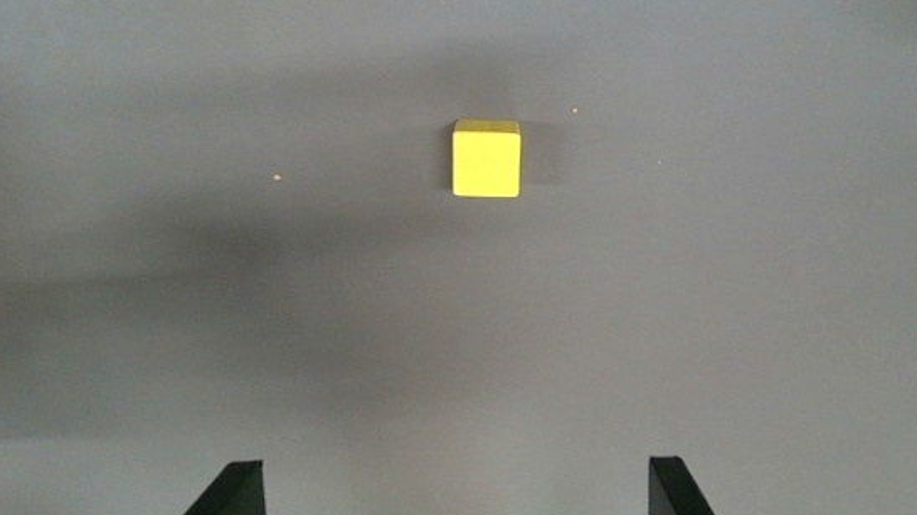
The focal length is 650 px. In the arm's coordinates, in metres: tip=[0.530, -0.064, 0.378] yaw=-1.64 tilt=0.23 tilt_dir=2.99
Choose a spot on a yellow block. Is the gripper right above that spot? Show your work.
Yellow block: pixel (487, 147)
Where the gripper would land: (490, 157)
Gap right in the picture ≈ -0.003 m
Gap up in the picture ≈ 0.008 m
Picture right, in the arm's axes = (cos(yaw), sin(yaw)) = (cos(-1.64), sin(-1.64)) = (-0.069, -0.998)
Picture up, in the arm's axes = (-sin(yaw), cos(yaw)) = (0.998, -0.069)
Move = gap right · picture right + gap up · picture up = -0.003 · (-0.069, -0.998) + 0.008 · (0.998, -0.069) = (0.008, 0.002) m
Target = tip + move = (0.530, -0.064) + (0.008, 0.002) = (0.538, -0.062) m
Length of the move = √(0.008² + 0.002²) = 0.008 m
Lined up (within 0.02 m)? 0.008 < 0.02, so yes
